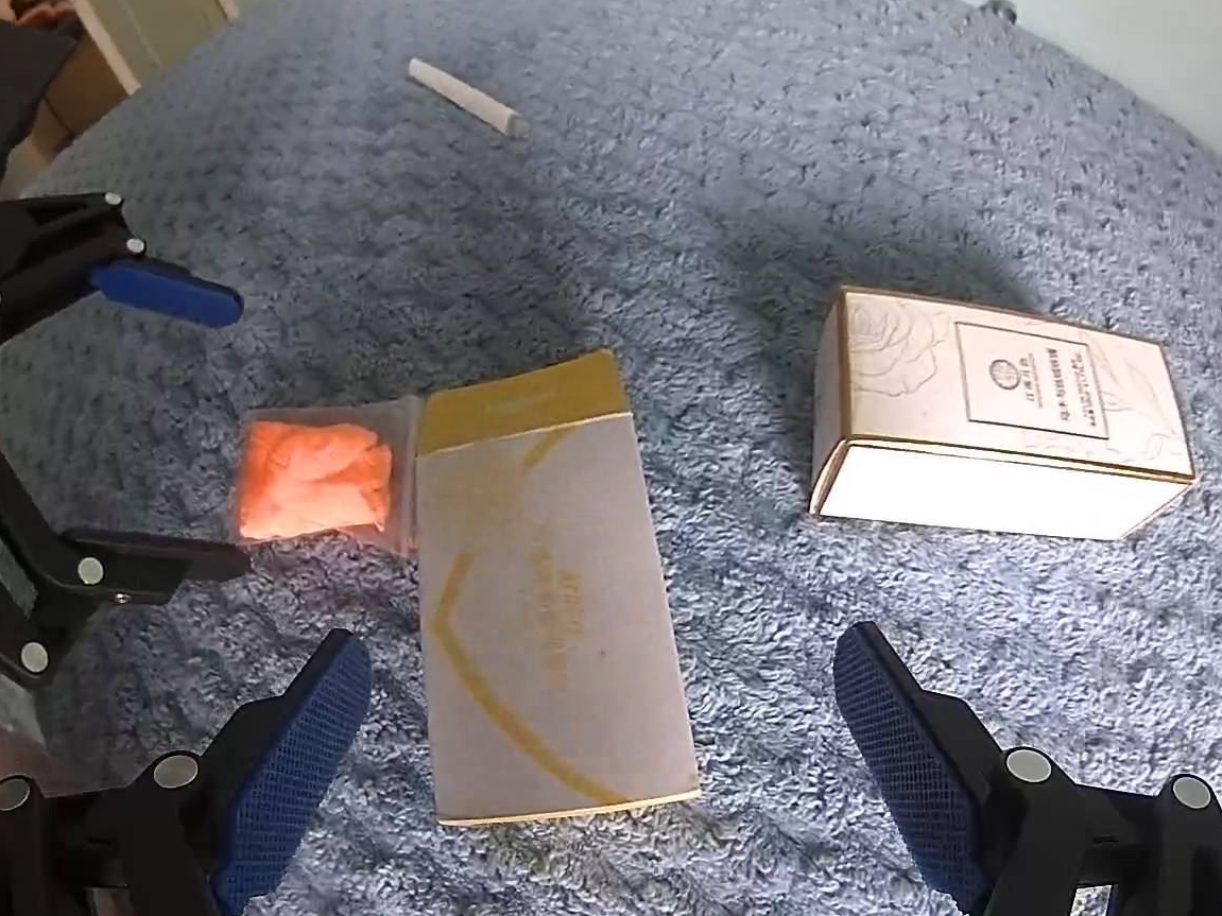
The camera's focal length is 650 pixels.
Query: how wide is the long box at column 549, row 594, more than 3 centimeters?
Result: yes
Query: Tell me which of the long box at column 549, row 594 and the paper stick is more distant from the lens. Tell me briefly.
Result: The paper stick is further away.
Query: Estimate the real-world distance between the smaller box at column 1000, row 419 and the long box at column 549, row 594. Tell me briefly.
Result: It comes to 11.4 centimeters.
